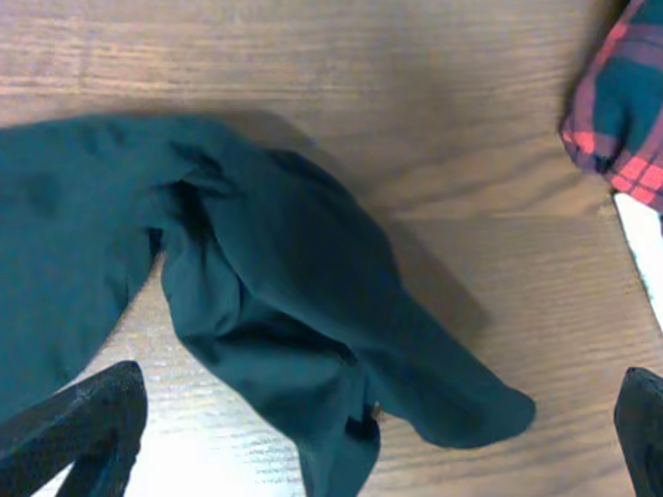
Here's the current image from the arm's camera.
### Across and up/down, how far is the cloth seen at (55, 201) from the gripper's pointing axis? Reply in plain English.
Go 17.5 cm left and 2.1 cm down.

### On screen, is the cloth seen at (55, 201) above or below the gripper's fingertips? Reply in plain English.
In the photo, the cloth seen at (55, 201) is above the gripper's fingertips.

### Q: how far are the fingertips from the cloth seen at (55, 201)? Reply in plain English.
Distance from the fingertips to the cloth seen at (55, 201): 24.1 cm.

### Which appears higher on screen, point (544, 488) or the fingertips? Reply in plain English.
The fingertips are higher in the picture.

